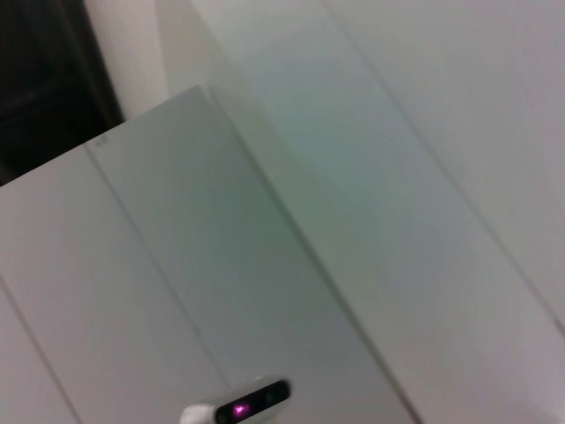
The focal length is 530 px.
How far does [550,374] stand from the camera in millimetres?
684

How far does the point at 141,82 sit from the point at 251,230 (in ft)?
3.145

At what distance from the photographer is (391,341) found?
4.014 feet

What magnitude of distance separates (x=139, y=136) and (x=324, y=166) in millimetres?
666

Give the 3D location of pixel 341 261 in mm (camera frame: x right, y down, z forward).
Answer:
(121, 110, 1220)

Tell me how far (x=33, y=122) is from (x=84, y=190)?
2.336m

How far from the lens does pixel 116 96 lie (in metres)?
2.672

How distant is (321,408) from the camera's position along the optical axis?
133.4cm

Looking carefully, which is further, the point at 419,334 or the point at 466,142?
the point at 419,334

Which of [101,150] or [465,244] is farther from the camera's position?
[101,150]

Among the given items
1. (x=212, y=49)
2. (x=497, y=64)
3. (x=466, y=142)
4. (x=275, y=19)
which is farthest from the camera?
(x=212, y=49)

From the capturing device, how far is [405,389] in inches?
52.16

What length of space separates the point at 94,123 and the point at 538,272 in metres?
3.427

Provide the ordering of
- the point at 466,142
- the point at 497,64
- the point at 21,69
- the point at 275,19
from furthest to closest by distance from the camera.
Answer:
1. the point at 21,69
2. the point at 275,19
3. the point at 466,142
4. the point at 497,64

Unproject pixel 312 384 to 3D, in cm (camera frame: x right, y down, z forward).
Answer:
(6.1, 42.6, 133.9)

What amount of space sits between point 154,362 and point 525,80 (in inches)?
44.53

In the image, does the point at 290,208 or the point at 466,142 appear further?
the point at 290,208

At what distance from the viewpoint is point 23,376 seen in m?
1.330

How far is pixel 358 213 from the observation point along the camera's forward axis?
35.48 inches

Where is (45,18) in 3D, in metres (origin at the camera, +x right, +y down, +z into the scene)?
(-1.238, -0.999, 2.750)

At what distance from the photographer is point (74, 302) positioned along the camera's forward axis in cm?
135.1

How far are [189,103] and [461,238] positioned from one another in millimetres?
924

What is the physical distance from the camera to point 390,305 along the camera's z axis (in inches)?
42.18
